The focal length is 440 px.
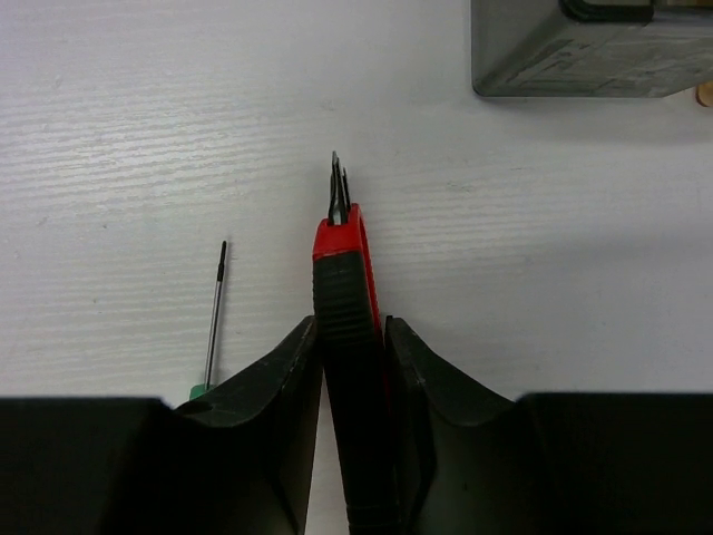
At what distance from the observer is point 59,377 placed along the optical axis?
145 millimetres

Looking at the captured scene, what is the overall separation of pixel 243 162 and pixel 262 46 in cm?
3.9

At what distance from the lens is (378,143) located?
0.15 metres

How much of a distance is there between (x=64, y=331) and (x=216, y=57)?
104mm

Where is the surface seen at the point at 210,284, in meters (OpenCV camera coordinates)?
(-0.048, 0.006, 0.147)

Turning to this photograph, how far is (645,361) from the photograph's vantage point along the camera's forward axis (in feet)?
0.53

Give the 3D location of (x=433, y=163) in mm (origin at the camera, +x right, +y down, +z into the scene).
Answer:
(28, -35, 151)

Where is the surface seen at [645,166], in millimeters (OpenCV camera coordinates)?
(106, -36, 157)

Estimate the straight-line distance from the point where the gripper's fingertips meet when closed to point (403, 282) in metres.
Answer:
0.02

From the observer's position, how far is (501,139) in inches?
6.00

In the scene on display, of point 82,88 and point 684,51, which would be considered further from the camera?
point 82,88

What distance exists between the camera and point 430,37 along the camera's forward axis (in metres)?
0.15

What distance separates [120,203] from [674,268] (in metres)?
0.20

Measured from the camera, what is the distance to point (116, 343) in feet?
0.48

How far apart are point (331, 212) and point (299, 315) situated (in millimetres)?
37

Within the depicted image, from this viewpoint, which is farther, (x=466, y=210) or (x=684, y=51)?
(x=466, y=210)

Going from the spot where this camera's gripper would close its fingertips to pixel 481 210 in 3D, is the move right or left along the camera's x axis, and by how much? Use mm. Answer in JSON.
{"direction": "right", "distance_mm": 45}

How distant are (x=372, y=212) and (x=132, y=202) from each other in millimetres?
80

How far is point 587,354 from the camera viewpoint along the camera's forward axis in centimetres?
16.0

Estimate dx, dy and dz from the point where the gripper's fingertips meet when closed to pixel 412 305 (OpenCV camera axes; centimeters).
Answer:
(2.1, -0.7, 0.5)

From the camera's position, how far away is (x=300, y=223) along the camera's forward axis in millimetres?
149

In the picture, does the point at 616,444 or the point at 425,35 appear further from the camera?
the point at 425,35

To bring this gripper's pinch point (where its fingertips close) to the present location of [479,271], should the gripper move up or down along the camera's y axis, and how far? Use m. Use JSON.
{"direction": "up", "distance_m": 0.019}

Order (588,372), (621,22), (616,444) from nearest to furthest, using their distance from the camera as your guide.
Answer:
(616,444)
(621,22)
(588,372)

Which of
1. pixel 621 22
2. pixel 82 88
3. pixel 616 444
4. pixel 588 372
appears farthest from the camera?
pixel 588 372

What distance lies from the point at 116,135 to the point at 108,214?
1.02 inches

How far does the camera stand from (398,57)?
5.81 inches
